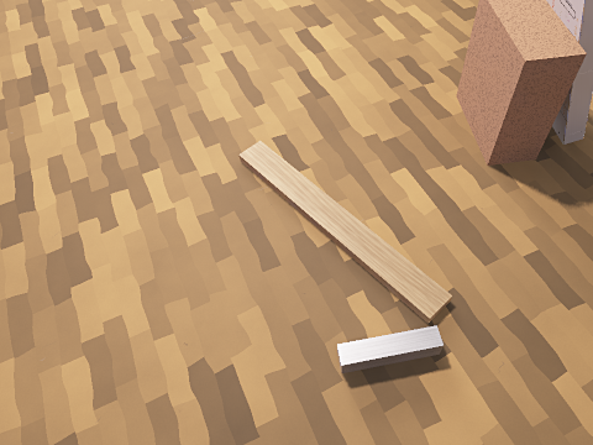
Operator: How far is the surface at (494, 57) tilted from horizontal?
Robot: 90 deg.
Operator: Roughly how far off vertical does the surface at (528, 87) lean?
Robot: 0 deg.
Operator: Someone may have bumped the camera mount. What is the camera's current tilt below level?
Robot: 54 deg.
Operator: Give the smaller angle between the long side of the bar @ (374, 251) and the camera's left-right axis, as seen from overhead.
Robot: 49 deg.
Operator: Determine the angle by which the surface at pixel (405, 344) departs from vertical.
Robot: 90 deg.
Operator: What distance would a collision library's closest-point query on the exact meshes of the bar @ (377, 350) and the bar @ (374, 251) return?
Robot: 0.8 cm.
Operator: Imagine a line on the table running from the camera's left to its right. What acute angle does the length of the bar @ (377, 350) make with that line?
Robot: 8 deg.
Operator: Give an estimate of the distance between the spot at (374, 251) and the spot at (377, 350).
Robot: 7.4 cm.
